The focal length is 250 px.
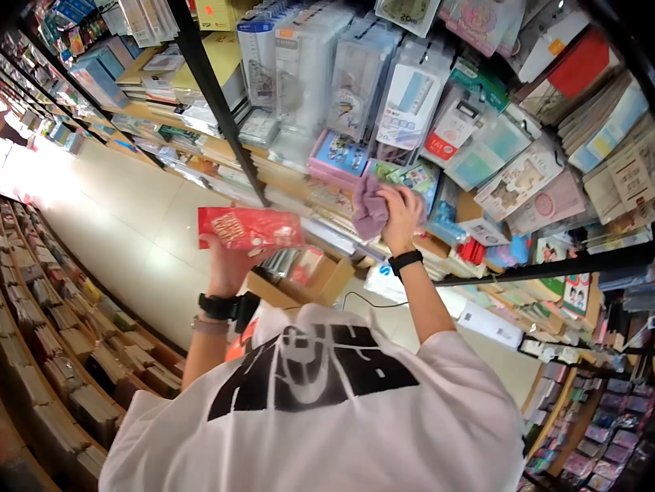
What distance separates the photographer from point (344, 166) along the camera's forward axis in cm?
57.5

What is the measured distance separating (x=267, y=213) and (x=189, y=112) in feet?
1.57

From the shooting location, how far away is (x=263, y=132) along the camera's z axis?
60.6cm

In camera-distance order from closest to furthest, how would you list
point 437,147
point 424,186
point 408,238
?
1. point 437,147
2. point 408,238
3. point 424,186

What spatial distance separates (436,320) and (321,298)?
80.9cm

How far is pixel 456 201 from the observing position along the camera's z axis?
0.60 m

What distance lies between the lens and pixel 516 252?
1.754 ft

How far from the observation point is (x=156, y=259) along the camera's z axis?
135.0 cm

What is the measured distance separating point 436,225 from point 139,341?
148.2 cm

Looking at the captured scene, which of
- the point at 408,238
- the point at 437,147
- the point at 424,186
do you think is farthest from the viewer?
the point at 424,186

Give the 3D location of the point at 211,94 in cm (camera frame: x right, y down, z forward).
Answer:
(-24.8, -33.5, 43.7)

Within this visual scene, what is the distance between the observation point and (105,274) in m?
1.35

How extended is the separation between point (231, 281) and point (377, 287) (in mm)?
953

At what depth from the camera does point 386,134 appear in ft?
1.37

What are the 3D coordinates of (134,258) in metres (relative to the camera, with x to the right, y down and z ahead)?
(-1.302, 0.062, 1.341)

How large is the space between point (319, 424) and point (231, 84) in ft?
2.29

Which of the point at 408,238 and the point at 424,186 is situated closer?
the point at 408,238

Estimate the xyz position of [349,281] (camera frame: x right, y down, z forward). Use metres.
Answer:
(0.118, 0.189, 1.348)

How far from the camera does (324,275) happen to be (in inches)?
50.10

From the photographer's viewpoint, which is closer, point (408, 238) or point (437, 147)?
point (437, 147)

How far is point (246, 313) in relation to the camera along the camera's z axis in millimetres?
390

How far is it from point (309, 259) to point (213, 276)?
0.90 meters
